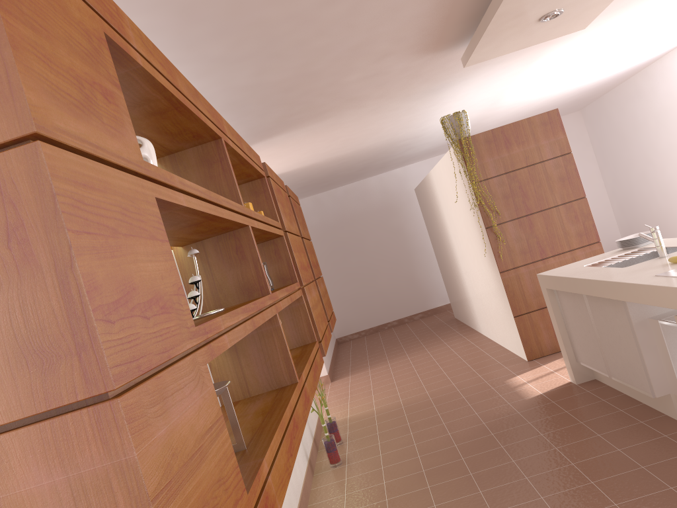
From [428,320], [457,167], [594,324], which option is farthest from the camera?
[428,320]

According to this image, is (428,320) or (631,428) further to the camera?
(428,320)

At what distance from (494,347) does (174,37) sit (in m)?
4.49

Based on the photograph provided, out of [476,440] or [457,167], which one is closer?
[476,440]

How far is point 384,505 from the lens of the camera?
312cm

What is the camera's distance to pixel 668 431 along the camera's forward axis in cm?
293

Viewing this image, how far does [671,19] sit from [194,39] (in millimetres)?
4654

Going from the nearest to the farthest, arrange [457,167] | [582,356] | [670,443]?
[670,443], [582,356], [457,167]

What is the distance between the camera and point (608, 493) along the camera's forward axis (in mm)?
2531

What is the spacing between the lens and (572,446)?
3.10 metres

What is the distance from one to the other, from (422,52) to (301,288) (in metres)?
1.85

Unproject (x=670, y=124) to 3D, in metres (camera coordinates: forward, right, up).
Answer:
(7.38, 4.18, 1.63)

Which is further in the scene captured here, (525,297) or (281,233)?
(525,297)

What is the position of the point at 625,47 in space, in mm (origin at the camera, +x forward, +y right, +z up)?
(5892, 2880, 2076)

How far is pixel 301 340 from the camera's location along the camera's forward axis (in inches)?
127

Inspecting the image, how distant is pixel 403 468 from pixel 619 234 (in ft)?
25.1

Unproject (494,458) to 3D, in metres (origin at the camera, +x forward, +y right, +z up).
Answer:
(3.26, 0.87, -1.14)

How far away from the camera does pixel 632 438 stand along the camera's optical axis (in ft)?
9.79

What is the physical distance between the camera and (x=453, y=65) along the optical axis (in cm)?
456

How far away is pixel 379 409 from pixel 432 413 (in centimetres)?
70

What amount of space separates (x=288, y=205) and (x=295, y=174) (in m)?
3.15

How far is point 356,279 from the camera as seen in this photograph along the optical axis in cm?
979

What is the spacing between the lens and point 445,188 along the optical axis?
6.27 metres
